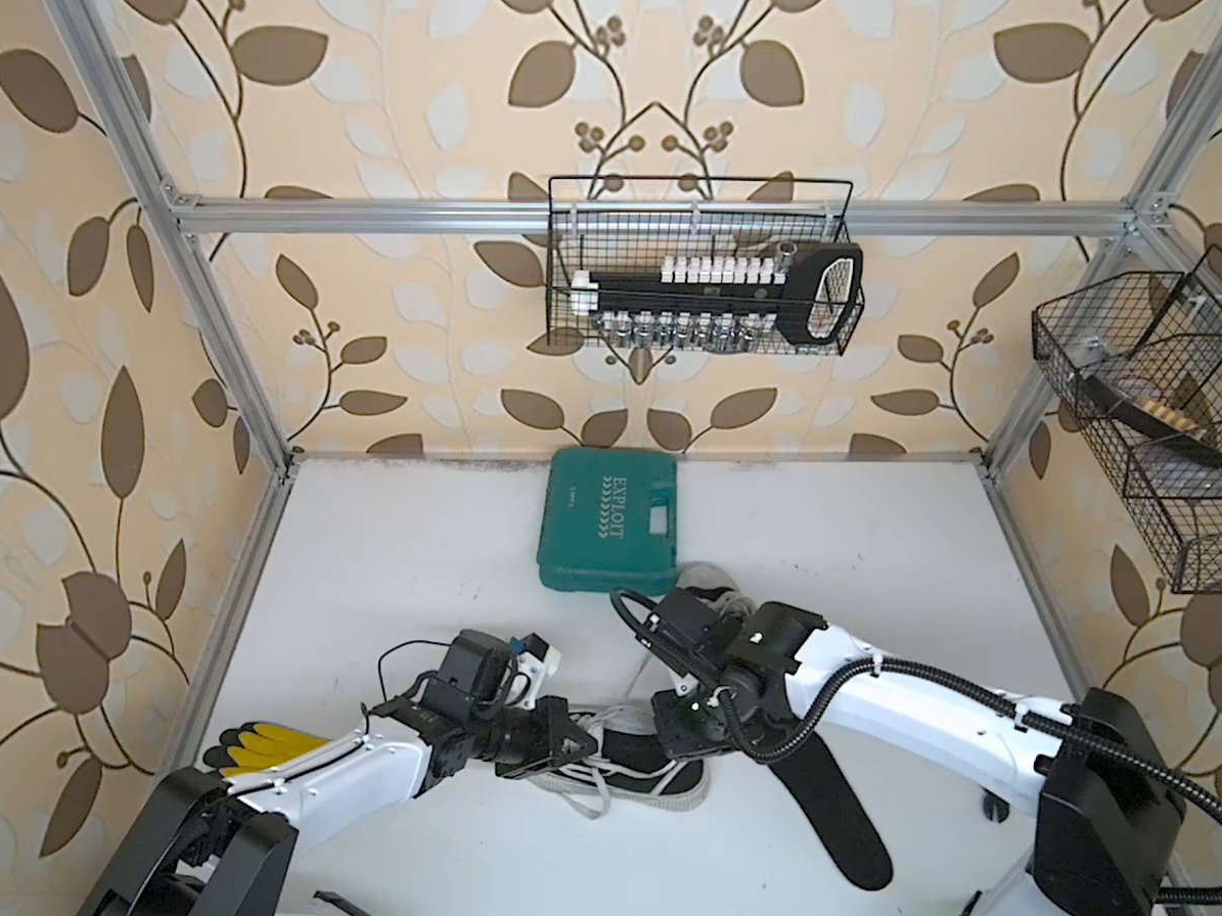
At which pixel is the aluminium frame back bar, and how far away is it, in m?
(200, 214), 0.929 m
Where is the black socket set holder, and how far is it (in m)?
(810, 292), 0.849 m
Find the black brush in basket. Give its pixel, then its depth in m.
(1190, 440), 0.766 m
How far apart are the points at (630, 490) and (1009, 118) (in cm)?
64.2
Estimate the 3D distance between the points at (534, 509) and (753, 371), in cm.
39.3
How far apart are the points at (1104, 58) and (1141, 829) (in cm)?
80.4
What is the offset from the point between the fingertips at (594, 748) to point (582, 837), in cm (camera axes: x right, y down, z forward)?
-1.4, 10.6, 1.3
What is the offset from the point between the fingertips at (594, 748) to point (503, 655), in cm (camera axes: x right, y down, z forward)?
-8.8, -12.5, -12.3
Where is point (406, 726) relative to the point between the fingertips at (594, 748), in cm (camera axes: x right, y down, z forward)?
-16.1, -7.9, -20.8
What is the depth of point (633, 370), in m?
1.14
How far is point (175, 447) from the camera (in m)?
0.98
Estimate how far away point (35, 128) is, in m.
0.74
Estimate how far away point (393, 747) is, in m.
0.60
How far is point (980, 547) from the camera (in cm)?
112.0
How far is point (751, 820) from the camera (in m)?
0.86
